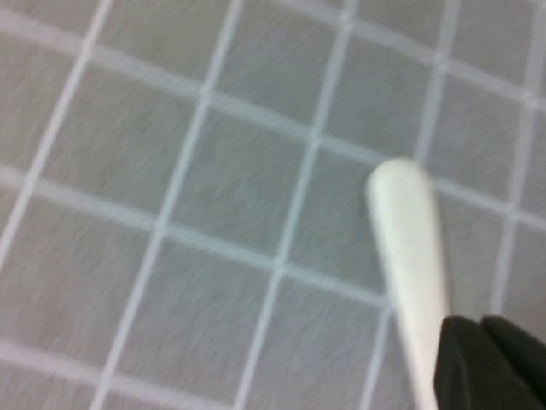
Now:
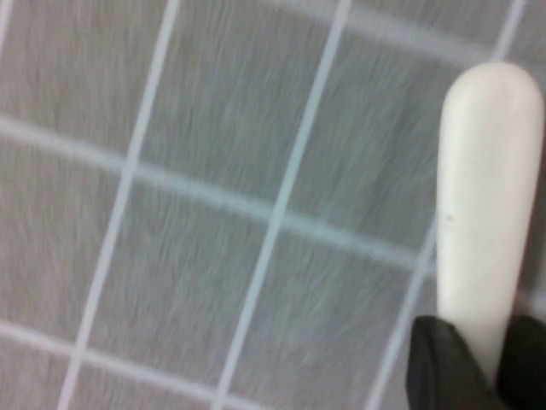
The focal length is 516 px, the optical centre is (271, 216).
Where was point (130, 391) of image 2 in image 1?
out of view
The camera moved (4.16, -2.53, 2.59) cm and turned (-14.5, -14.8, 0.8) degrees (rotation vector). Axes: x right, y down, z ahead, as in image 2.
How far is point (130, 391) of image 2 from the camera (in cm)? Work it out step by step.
In image 1: out of view, so can't triangulate
Estimated depth: about 14.3 cm
